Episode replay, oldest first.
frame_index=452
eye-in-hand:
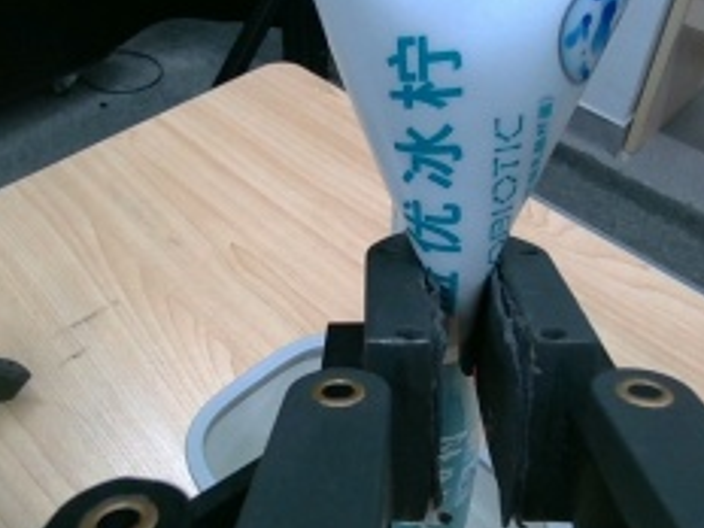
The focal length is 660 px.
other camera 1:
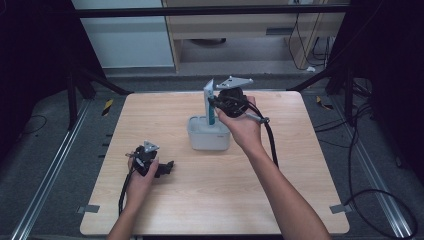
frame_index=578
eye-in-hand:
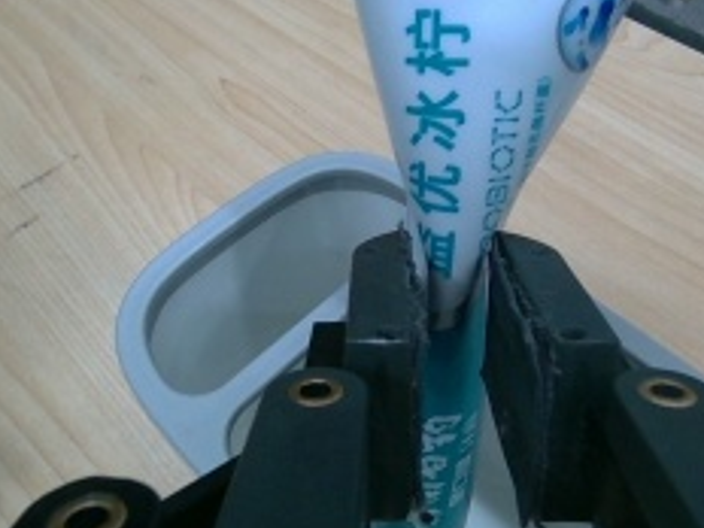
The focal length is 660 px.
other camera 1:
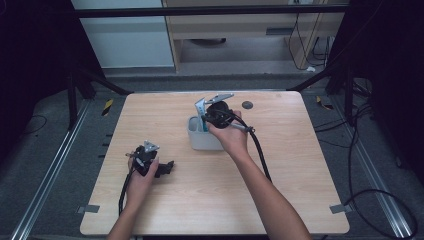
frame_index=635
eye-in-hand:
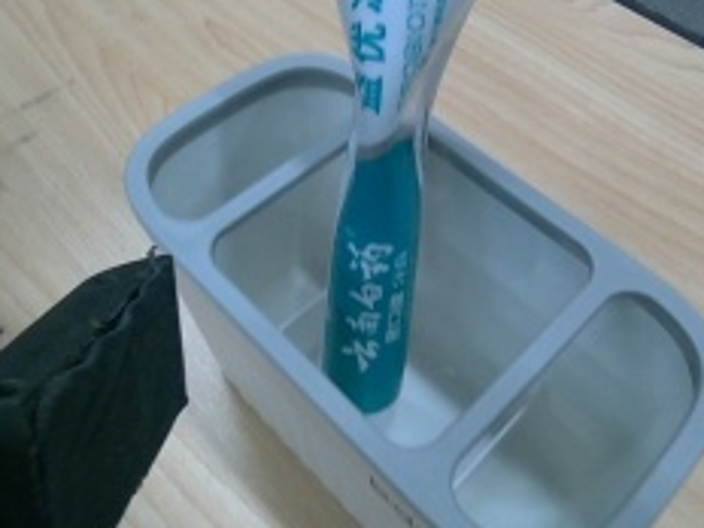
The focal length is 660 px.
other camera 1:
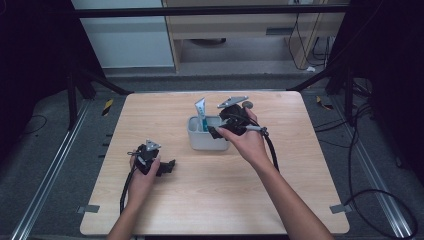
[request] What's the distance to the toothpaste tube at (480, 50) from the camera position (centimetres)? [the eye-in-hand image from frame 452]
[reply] Approx. 6.2cm.
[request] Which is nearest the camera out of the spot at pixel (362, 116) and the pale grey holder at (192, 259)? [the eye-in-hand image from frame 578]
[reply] The pale grey holder at (192, 259).
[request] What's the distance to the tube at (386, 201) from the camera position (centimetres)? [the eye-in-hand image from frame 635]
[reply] Approx. 15.9cm.
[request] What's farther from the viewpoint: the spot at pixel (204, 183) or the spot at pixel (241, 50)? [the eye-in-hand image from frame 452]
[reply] The spot at pixel (241, 50).
